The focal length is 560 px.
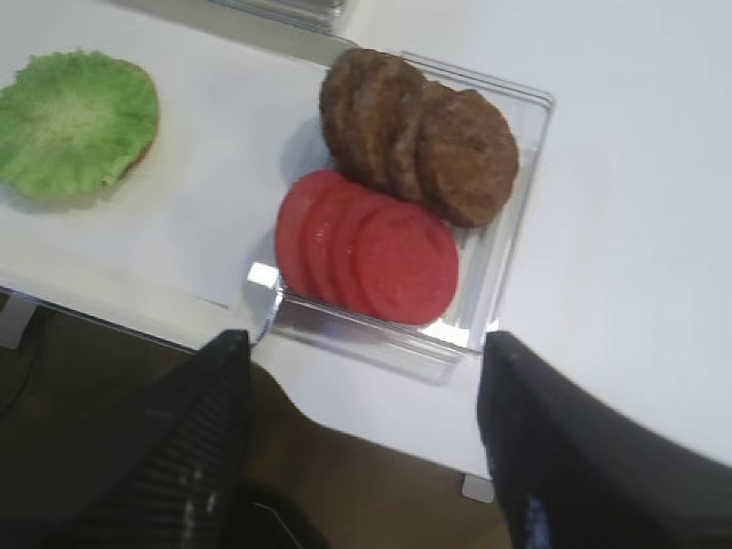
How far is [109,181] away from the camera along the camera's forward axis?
0.378 meters

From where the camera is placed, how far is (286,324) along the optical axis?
0.372 meters

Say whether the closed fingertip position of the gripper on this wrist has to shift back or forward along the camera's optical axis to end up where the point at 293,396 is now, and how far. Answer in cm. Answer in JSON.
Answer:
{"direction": "forward", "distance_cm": 23.4}

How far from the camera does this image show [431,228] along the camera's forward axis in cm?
37.5

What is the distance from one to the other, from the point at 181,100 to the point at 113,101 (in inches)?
1.89

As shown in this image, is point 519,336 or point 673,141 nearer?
point 519,336

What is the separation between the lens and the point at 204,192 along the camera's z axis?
0.402m

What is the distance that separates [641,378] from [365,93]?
0.259 m

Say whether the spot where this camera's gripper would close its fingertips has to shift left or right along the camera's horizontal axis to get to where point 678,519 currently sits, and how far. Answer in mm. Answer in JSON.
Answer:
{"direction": "right", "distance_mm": 29}

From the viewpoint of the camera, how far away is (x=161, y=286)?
0.376 metres

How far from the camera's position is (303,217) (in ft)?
1.093

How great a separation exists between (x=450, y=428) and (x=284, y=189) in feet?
0.658

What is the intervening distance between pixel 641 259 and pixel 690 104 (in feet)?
0.484

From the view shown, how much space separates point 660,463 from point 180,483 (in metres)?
0.064

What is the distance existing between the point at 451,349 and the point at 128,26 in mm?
356

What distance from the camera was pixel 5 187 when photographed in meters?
0.395

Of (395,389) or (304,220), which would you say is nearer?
(304,220)

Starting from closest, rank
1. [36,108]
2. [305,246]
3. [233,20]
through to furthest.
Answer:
[305,246], [36,108], [233,20]

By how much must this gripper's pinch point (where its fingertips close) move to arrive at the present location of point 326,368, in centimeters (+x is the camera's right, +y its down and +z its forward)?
(-2.7, 4.8, 24.1)

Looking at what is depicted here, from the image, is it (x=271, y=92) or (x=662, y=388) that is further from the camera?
(x=271, y=92)

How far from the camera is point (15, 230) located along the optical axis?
1.262 feet

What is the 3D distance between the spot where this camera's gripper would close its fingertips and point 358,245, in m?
0.219

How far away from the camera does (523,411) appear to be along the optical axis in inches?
3.74

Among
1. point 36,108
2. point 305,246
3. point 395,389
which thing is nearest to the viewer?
point 305,246

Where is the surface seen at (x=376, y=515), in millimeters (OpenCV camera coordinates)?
(14, 474, 1031)

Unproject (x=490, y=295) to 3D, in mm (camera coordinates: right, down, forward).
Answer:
(83, 26, 384)

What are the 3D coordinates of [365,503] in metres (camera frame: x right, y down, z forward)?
(-0.007, 0.455, 1.037)
